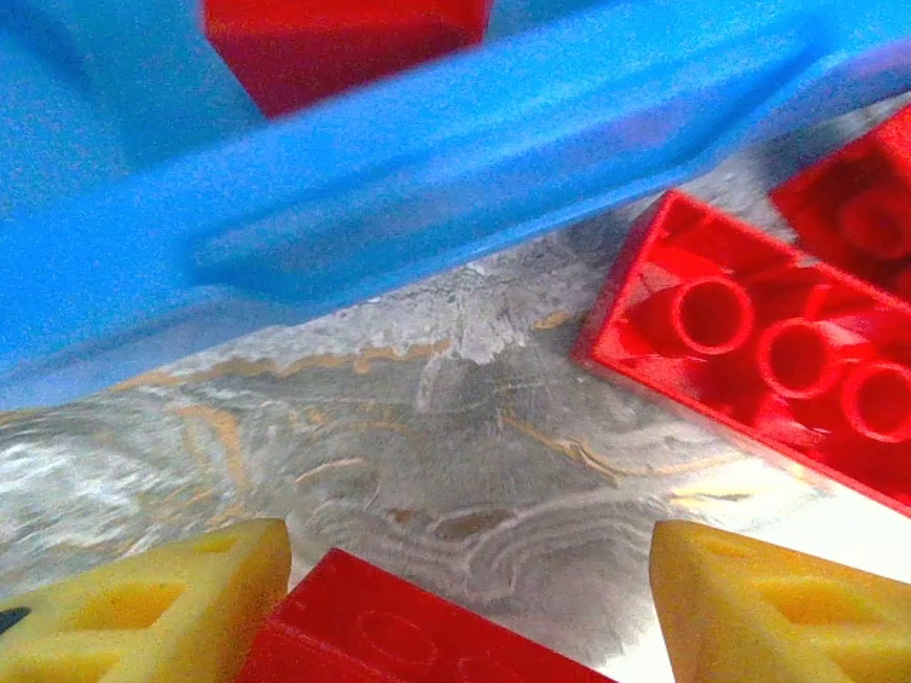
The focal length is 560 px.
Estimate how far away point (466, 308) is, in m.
0.11
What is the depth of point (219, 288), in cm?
6.2
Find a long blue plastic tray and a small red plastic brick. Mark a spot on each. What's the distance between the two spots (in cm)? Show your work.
Long blue plastic tray: at (175, 224), depth ≈ 5.8 cm
Small red plastic brick: at (716, 316), depth ≈ 9.7 cm
Gap across the image ≈ 7.5 cm
Depth gap = 9.7 − 5.8 = 3.9 cm
Total distance = √(gap across the image² + depth gap²) = √(7.5² + 3.9²) = 8.5 cm
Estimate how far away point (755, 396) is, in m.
0.09
